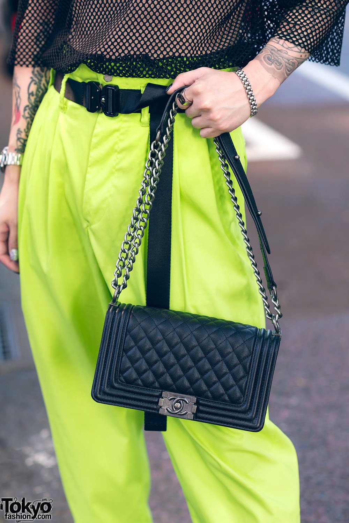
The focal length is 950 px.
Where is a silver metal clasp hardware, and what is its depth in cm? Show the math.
Pixel: (177, 405)
Endpoints: (158, 401), (195, 409)
Span in pixels = sqrt((195 - 158)^2 + (409 - 401)^2) = 38 px
True span: about 5.5 cm
Distance from the camera = focal length * true span / span in pixels = 950 * 5.5 / 38 = 137.5 cm
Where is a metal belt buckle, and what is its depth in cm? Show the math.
Pixel: (102, 98)
Endpoints: (86, 88), (118, 108)
Span in pixels = sqrt((118 - 86)^2 + (108 - 88)^2) = 38 px
True span: about 5.6 cm
Distance from the camera = focal length * true span / span in pixels = 950 * 5.6 / 38 = 140.0 cm
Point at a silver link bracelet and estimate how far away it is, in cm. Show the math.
Pixel: (248, 91)
Endpoints: (239, 67), (255, 114)
Span in pixels = sqrt((255 - 239)^2 + (114 - 67)^2) = 50 px
True span: about 7.1 cm
Distance from the camera = focal length * true span / span in pixels = 950 * 7.1 / 50 = 134.9 cm
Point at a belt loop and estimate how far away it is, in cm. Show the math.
Pixel: (144, 112)
Endpoints: (143, 85), (145, 126)
Span in pixels = sqrt((145 - 143)^2 + (126 - 85)^2) = 41 px
True span: about 6.0 cm
Distance from the camera = focal length * true span / span in pixels = 950 * 6.0 / 41 = 139.0 cm
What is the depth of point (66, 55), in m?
1.46
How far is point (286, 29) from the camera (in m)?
1.37
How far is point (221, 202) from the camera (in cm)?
143.3
